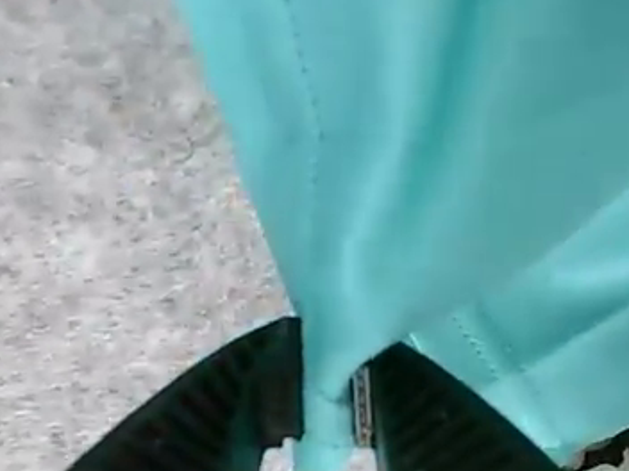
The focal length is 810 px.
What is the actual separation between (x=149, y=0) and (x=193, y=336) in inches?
3.17

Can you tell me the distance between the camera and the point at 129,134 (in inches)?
5.89

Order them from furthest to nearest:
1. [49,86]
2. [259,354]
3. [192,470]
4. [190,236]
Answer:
[190,236], [49,86], [259,354], [192,470]

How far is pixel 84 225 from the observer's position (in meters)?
0.162

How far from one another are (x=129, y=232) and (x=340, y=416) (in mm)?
61

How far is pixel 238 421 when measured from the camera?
0.346 ft

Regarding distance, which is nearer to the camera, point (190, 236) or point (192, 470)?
point (192, 470)

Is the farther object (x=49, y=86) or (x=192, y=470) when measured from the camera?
(x=49, y=86)

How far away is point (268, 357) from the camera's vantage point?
0.397 ft

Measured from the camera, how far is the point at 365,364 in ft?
0.412

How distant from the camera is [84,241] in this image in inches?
6.49

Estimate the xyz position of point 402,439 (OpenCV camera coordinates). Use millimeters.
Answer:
(11, 26, 103)

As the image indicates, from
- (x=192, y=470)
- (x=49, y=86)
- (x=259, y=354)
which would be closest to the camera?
(x=192, y=470)

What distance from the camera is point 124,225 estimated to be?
16.3 centimetres

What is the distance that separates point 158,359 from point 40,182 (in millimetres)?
54

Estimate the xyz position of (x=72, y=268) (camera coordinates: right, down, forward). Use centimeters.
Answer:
(-4.9, 0.7, 16.9)

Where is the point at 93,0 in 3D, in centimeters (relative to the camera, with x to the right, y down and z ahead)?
(-3.6, -3.8, 13.3)

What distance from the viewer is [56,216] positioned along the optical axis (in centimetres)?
16.0

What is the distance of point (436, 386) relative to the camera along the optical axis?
0.369 ft

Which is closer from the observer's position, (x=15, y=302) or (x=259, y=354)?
(x=259, y=354)

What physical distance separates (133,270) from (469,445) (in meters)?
0.093

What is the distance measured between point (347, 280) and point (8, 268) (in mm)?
76

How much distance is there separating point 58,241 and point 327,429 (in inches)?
2.76
